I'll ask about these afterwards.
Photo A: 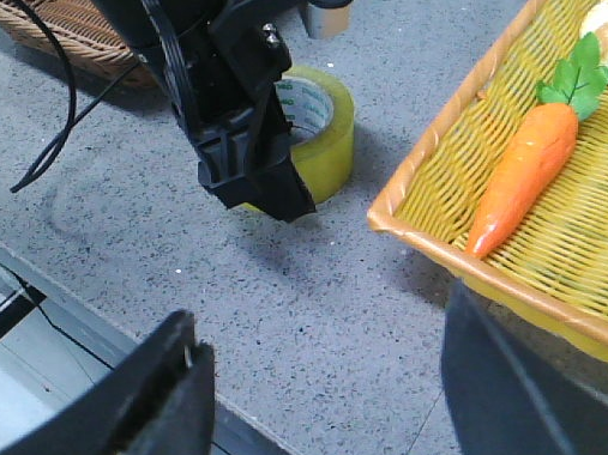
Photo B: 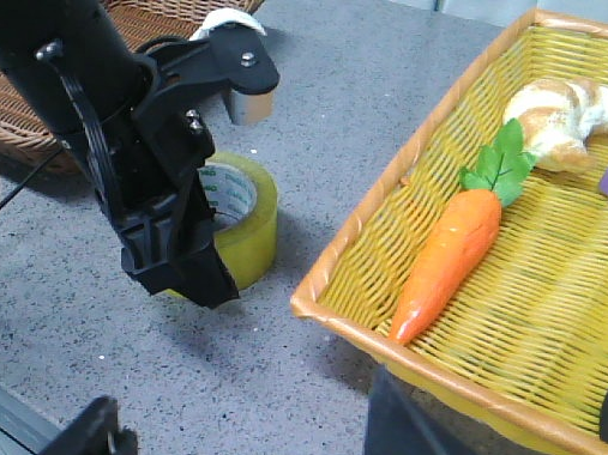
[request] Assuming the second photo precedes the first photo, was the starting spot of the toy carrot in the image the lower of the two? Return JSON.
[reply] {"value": "yes"}
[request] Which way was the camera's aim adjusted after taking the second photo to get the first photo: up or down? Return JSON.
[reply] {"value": "down"}
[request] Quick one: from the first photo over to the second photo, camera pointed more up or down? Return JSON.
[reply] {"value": "up"}
